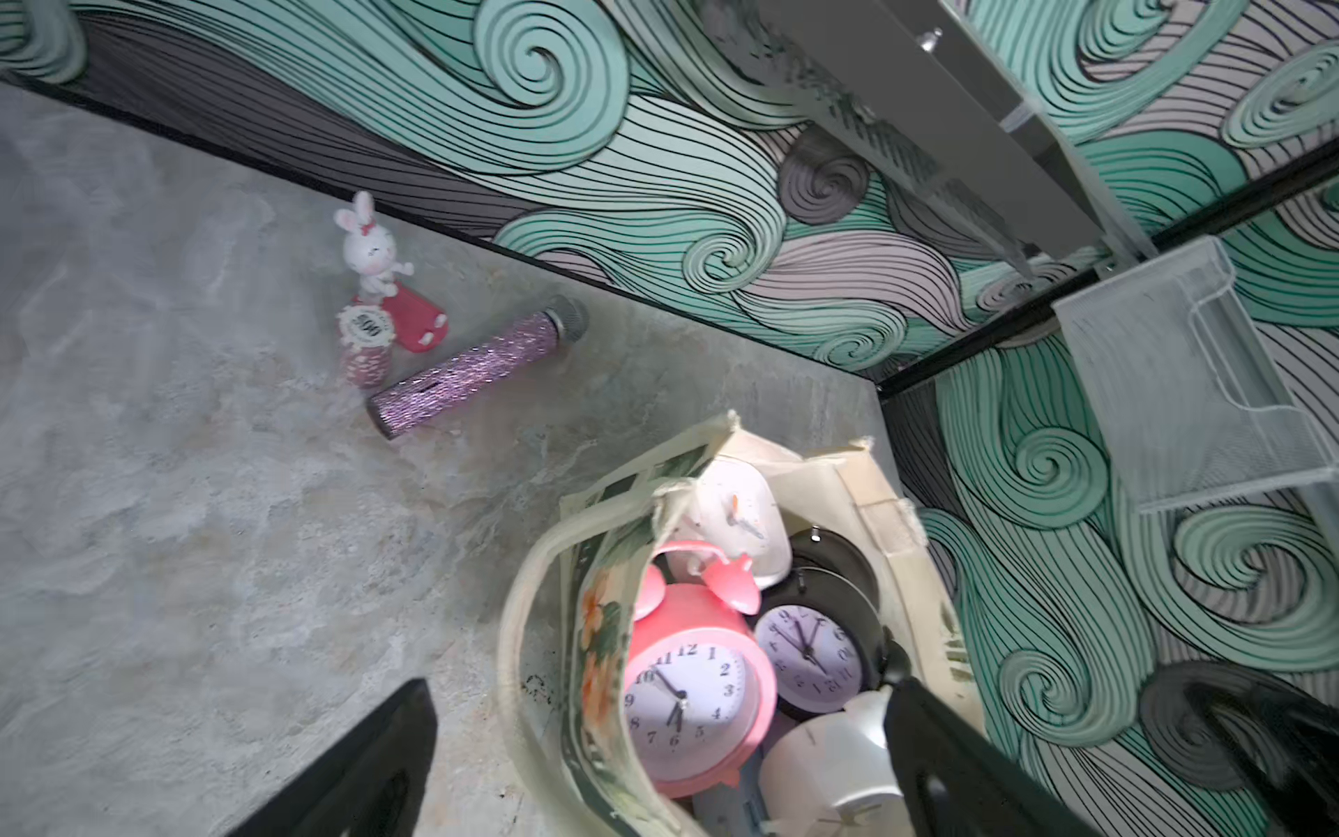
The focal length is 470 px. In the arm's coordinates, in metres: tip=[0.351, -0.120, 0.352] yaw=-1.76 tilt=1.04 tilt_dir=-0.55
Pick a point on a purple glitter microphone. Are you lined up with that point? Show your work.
Purple glitter microphone: pixel (471, 372)
Where the gripper would land if lowered vertically: (424, 687)
Offset right in the image ≈ -0.015 m, after correcting for the viewing angle (in raw pixels, the point is right of the landing spot)
Offset up in the image ≈ 0.241 m
Image right, in the arm's axes = (cos(yaw), sin(yaw)) = (cos(-1.76), sin(-1.76)) = (-0.188, -0.982)
Image up, in the arm's axes = (-sin(yaw), cos(yaw)) = (0.982, -0.188)
Move = offset right · image right + offset up · image up = -0.015 · (-0.188, -0.982) + 0.241 · (0.982, -0.188) = (0.239, -0.031) m
Target = tip + move = (0.351, -0.120) + (0.239, -0.031) = (0.590, -0.151) m
Length of the move = √(0.239² + (-0.031)²) = 0.241 m
Lined up (within 0.02 m)? 0.241 ≥ 0.02, so no
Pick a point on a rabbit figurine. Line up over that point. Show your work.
Rabbit figurine: pixel (367, 242)
Where the gripper would land if lowered vertically: (424, 687)
Offset right in the image ≈ -0.113 m
Offset up in the image ≈ 0.294 m
Image right, in the arm's axes = (cos(yaw), sin(yaw)) = (cos(-1.76), sin(-1.76)) = (-0.188, -0.982)
Image up, in the arm's axes = (-sin(yaw), cos(yaw)) = (0.982, -0.188)
Move = offset right · image right + offset up · image up = -0.113 · (-0.188, -0.982) + 0.294 · (0.982, -0.188) = (0.310, 0.056) m
Target = tip + move = (0.351, -0.120) + (0.310, 0.056) = (0.661, -0.064) m
Length of the move = √(0.310² + 0.056²) = 0.315 m
Lined up already (within 0.02 m)? 0.315 ≥ 0.02, so no
